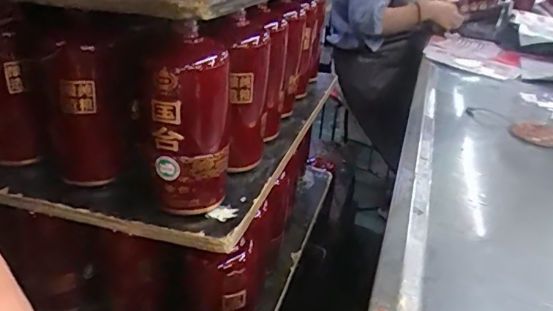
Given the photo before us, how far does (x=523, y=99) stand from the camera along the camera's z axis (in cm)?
90.1

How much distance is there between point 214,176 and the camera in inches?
18.19

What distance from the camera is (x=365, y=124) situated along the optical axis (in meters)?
1.63

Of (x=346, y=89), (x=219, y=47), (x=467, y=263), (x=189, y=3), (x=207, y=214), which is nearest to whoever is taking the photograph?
(x=189, y=3)

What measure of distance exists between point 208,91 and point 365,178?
1.94 m

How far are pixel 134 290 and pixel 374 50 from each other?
1.09m

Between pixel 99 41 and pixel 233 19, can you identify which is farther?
pixel 233 19

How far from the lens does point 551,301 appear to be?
1.39 meters

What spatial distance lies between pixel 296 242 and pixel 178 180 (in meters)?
0.44

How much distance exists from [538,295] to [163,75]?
135.8 centimetres

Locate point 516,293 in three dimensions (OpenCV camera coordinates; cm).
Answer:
(68.3, 39.3, 137.2)

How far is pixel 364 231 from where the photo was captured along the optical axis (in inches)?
71.02

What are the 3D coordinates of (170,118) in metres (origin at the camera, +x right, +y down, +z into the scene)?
(-0.092, -0.032, 0.420)

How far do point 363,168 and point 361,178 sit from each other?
2.46 inches

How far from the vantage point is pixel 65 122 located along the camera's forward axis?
19.39 inches

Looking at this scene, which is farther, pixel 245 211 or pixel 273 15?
pixel 273 15

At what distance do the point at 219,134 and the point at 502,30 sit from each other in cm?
188.0

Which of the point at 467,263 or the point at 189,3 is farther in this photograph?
the point at 467,263

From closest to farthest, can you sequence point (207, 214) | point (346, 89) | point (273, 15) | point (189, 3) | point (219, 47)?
point (189, 3), point (219, 47), point (207, 214), point (273, 15), point (346, 89)

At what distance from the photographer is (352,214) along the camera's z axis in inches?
66.45

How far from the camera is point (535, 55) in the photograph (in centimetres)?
155.8

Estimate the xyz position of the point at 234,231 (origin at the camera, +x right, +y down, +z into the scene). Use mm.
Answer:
(-40, 73, 461)

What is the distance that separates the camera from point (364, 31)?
4.701 ft
